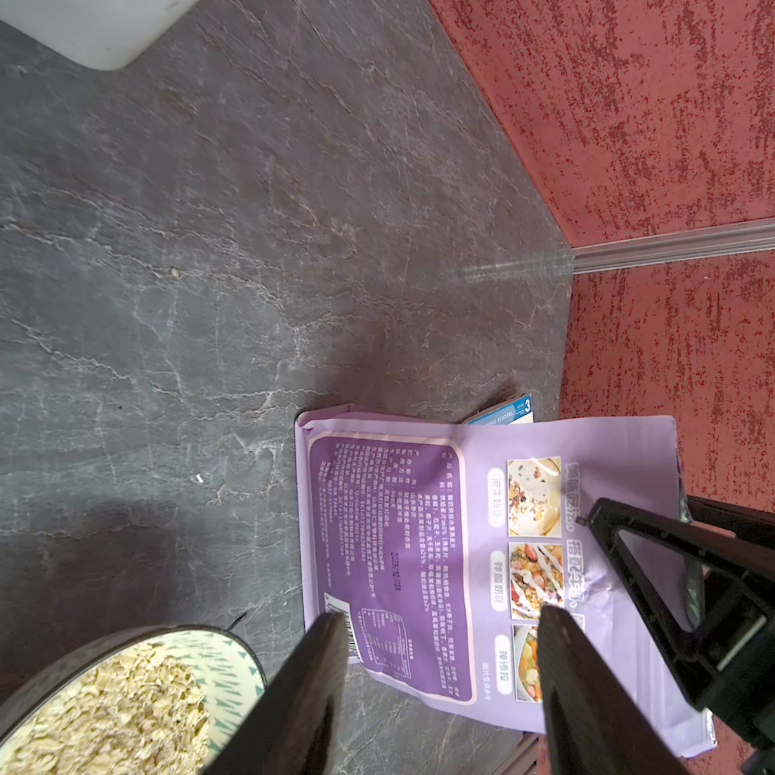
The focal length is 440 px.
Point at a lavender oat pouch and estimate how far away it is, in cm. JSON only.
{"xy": [431, 537], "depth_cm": 23.9}
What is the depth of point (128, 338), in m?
0.21
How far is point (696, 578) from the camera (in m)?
0.20
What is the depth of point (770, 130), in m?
0.50
